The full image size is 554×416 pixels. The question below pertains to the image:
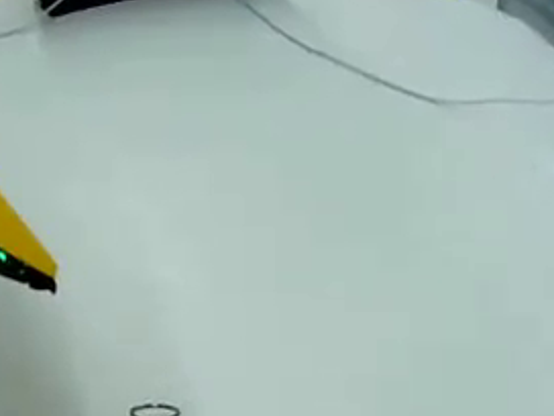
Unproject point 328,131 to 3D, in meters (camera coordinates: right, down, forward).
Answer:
(0.031, -0.045, 0.247)

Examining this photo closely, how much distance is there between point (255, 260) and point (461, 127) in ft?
0.708

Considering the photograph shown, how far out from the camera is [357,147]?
243 millimetres

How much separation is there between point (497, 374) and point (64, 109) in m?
0.258

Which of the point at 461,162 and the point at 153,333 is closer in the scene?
the point at 153,333

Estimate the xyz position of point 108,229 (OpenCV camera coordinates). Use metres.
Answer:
(-0.068, 0.007, 0.167)

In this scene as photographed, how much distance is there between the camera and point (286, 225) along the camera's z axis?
0.619ft

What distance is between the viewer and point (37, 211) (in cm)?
16.6

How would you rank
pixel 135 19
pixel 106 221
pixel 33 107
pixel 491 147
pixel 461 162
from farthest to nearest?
1. pixel 135 19
2. pixel 491 147
3. pixel 461 162
4. pixel 33 107
5. pixel 106 221

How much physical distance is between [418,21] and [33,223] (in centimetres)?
48.3

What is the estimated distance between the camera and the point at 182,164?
7.96 inches

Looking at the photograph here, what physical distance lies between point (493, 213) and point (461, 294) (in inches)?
3.12

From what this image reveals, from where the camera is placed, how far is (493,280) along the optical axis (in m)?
0.201

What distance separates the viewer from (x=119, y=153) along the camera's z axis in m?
0.200

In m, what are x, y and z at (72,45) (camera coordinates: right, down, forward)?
(-0.138, -0.129, 0.279)

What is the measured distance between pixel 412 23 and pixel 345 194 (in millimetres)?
353

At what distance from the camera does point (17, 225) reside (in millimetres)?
85

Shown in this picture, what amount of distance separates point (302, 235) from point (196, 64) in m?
0.152

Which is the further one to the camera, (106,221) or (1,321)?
(106,221)

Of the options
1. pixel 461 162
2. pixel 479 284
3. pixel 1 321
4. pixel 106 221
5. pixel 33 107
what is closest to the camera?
pixel 1 321

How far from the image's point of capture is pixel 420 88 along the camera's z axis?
1.070 ft

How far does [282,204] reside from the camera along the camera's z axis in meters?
0.197

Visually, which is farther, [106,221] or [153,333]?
[106,221]
